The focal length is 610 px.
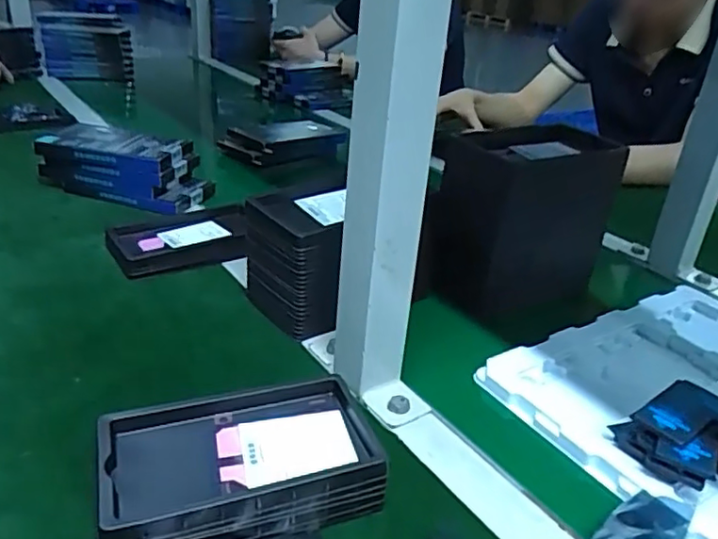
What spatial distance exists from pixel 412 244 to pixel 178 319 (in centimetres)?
24.1

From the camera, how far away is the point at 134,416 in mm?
387

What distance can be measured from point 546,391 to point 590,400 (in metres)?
0.04

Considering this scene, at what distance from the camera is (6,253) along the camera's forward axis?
63.8cm

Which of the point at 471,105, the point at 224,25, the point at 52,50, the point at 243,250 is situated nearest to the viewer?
the point at 243,250

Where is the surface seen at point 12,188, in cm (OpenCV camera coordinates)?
(-46.4, -10.8, 82.1)

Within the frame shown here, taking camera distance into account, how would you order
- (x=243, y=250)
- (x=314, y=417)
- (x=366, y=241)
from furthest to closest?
(x=243, y=250)
(x=366, y=241)
(x=314, y=417)

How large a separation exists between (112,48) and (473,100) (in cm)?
87.4

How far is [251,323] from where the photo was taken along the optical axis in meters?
0.56

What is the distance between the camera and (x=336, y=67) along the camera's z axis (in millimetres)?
1519

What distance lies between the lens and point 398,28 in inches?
13.90

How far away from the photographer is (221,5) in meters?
1.78

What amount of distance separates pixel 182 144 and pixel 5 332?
0.38 m

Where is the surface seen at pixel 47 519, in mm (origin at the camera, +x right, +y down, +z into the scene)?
(-180, 145, 354)

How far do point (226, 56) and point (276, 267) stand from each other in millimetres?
1380

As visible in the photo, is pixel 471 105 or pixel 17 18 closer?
pixel 471 105

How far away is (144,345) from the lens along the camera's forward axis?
1.683 feet

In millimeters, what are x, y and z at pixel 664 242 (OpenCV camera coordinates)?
(368, -32, 737)

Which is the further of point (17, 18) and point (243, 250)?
point (17, 18)

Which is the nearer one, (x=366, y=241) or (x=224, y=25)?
(x=366, y=241)

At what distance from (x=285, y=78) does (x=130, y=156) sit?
716mm

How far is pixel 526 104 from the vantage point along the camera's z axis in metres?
1.32

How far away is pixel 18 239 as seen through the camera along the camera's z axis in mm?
666
